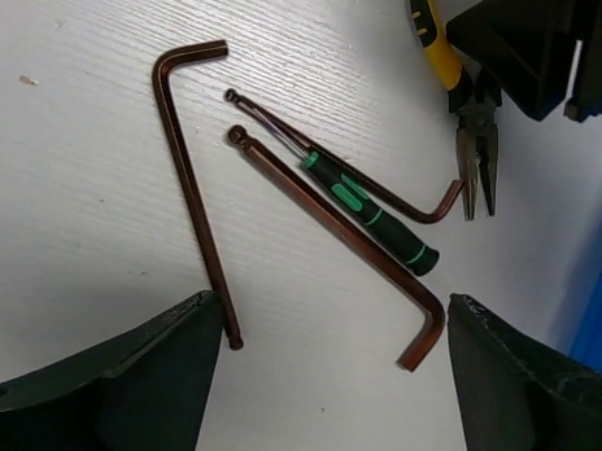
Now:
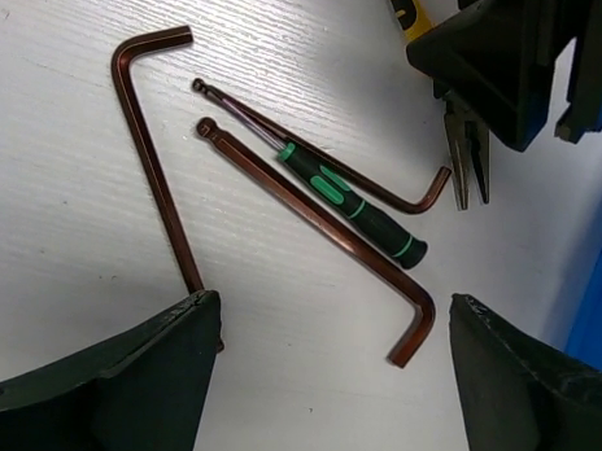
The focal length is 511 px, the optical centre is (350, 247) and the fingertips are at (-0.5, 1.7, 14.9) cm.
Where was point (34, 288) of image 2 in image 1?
[68, 280]
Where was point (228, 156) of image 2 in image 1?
[256, 162]
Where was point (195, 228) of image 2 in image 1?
[222, 229]
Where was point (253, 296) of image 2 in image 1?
[273, 296]
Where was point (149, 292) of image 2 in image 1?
[175, 289]
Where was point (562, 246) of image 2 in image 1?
[566, 261]
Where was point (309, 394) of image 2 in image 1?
[321, 395]
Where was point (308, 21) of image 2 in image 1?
[334, 39]
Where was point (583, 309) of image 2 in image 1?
[586, 321]
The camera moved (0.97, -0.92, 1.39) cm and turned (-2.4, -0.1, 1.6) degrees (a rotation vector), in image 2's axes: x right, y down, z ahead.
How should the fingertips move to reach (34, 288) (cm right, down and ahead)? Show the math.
Same point in image 1: (68, 280)
Lens distortion: small
Corrected for the turn = (68, 280) rotated by (2.4, 0.1, -1.6) degrees = (70, 266)
Disparity in x = 70 - 34 = 36 px
Pixels from centre = 70 - 350 = -280 px
Depth = (focal length × move right - pixels from centre × move ahead) / disparity = (511 × 0.97 - (-280) × 1.39) / 36 = (495.67 - (-389.2)) / 36 = 884.87 / 36 = 24.6 cm
Right of the camera ≈ -15.4 cm
Down from the camera ≈ 2.0 cm
Offset = (right, down, depth) - fingertips = (-15.4, 2.0, 24.6) - (-0.5, 1.7, 14.9) = (-14.9, 0.3, 9.7) cm
Between the fingers? no
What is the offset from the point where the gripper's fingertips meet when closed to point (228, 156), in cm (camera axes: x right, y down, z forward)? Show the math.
Same point in image 1: (256, 162)
Lens distortion: small
Corrected for the turn = (256, 162) rotated by (2.4, 0.1, -1.6) degrees = (254, 143)
Disparity in x = 254 - 228 = 26 px
Pixels from centre = 254 - 350 = -96 px
Depth = (focal length × move right - pixels from centre × move ahead) / disparity = (511 × 0.97 - (-96) × 1.39) / 26 = (495.67 - (-133.44)) / 26 = 629.11 / 26 = 24.2 cm
Right of the camera = (x - centre x) × depth / focal length = (228 - 350) × 24.2 / 511 = -5.8 cm
Down from the camera = (y - centre y) × depth / focal length = (156 - 247) × 24.2 / 511 = -4.3 cm
Offset = (right, down, depth) - fingertips = (-5.8, -4.3, 24.2) - (-0.5, 1.7, 14.9) = (-5.3, -6.0, 9.3) cm
Between the fingers? no
